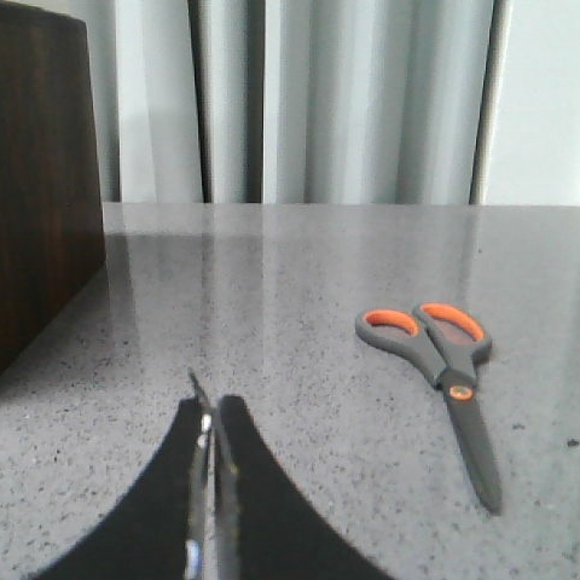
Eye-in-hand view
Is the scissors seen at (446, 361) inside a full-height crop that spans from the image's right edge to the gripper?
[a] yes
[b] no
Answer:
[a]
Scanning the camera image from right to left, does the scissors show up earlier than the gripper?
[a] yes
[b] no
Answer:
[a]
